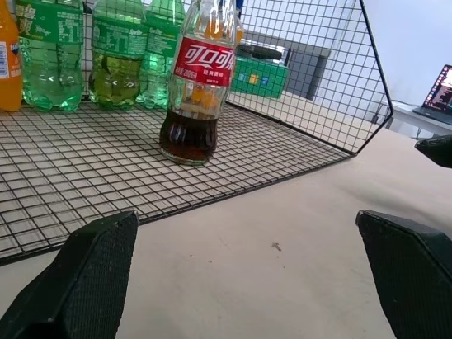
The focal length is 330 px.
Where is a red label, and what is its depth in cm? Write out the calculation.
Pixel: (204, 62)
Edge pixels: (177, 56), (231, 69)
Apparent span = √((231 − 177)² + (69 − 56)²) = 56 px
Actual span ≈ 4.9 cm
Distance = focal length × actual span / apparent span = 330 × 4.9 / 56 = 28.9 cm
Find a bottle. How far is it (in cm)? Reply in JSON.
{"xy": [49, 24], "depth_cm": 30.7}
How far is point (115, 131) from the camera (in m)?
0.352
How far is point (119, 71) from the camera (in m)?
0.379
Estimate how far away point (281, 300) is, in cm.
17.4
